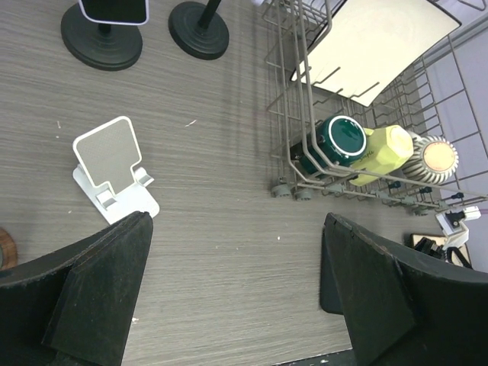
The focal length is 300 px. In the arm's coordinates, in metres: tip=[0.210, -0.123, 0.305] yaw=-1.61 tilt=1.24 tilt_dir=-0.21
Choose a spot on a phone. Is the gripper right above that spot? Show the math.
Phone: pixel (109, 11)
Going straight down, the gripper lands at: (139, 261)
Gap right in the picture ≈ -0.083 m
Gap up in the picture ≈ 0.274 m
Picture right, in the arm's axes = (cos(yaw), sin(yaw)) = (cos(-1.61), sin(-1.61)) = (-0.039, -0.999)
Picture up, in the arm's axes = (-sin(yaw), cos(yaw)) = (0.999, -0.039)
Move = gap right * picture right + gap up * picture up = -0.083 * (-0.039, -0.999) + 0.274 * (0.999, -0.039) = (0.277, 0.072) m
New position = tip + move = (0.210, -0.123) + (0.277, 0.072) = (0.487, -0.051) m
Distance to move = sqrt(0.277^2 + 0.072^2) = 0.286 m
Lined up (within 0.02 m)? 0.286 >= 0.02, so no
